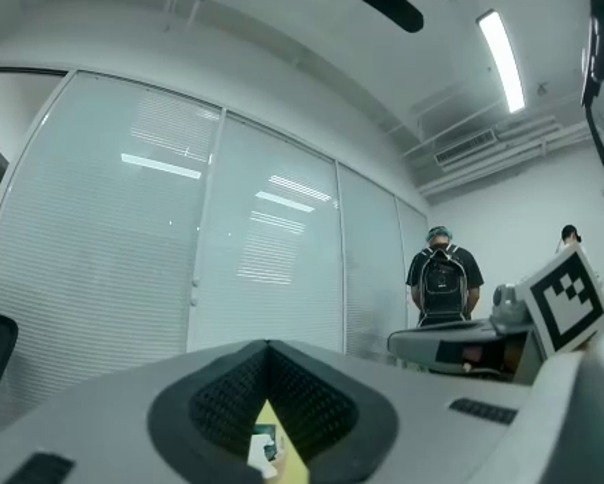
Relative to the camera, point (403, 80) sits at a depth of 203.4 centimetres.
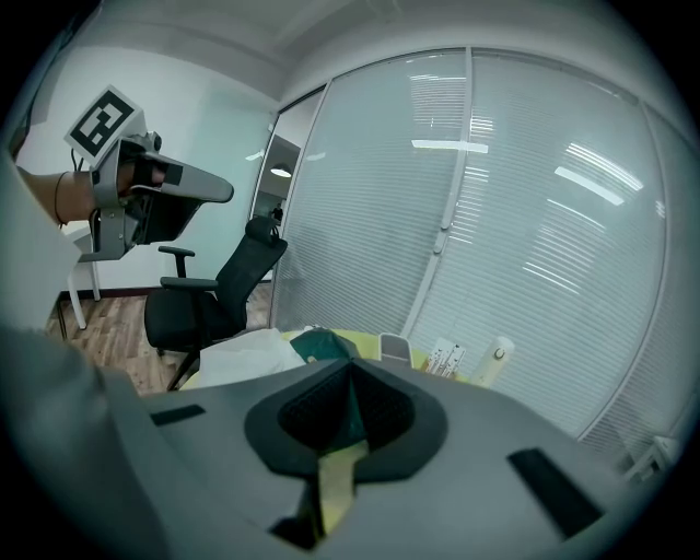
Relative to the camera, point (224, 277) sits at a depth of 91.2 centimetres.
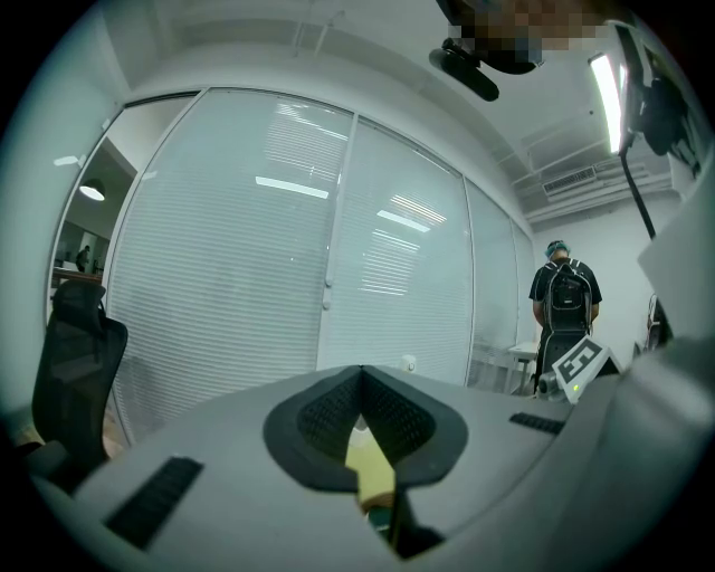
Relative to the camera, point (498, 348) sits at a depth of 123.8 centimetres.
